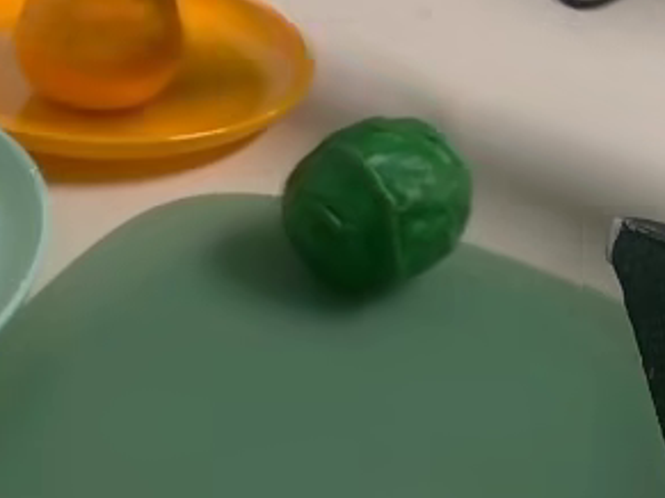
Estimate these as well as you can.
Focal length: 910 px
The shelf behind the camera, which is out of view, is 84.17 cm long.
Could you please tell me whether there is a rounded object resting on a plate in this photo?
Yes, a rounded object is resting on a plate at the upper left.
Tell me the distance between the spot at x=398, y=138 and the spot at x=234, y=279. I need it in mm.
Approx. 71 millimeters.
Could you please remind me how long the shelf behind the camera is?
The shelf behind the camera is 84.17 cm long.
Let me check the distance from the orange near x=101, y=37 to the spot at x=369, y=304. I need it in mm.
Approx. 151 millimeters.
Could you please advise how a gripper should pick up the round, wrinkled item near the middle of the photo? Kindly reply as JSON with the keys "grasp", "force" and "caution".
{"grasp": "close the jaws around opposite sides at its widest part", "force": "gentle", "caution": "it may roll if nudged"}
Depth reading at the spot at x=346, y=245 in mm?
Approx. 284 millimeters.
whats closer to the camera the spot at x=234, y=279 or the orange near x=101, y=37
The spot at x=234, y=279.
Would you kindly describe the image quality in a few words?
Soft and slightly blurry.
